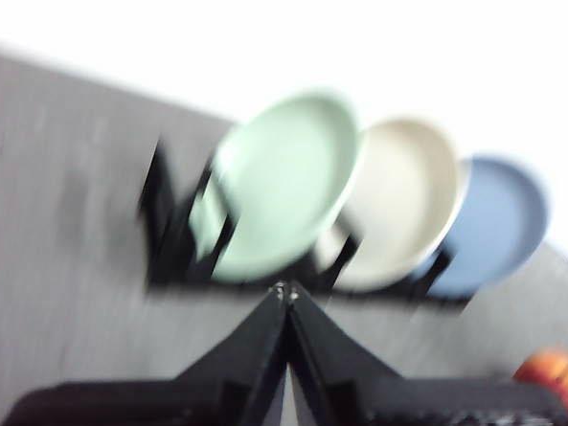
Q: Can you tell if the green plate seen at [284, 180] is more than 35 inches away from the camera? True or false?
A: false
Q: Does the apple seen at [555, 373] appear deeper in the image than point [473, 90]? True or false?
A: false
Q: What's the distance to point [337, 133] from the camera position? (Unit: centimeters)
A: 40
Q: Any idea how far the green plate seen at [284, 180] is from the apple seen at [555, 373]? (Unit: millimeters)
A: 313
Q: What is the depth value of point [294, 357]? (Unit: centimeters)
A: 11
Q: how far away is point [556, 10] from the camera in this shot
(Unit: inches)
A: 32
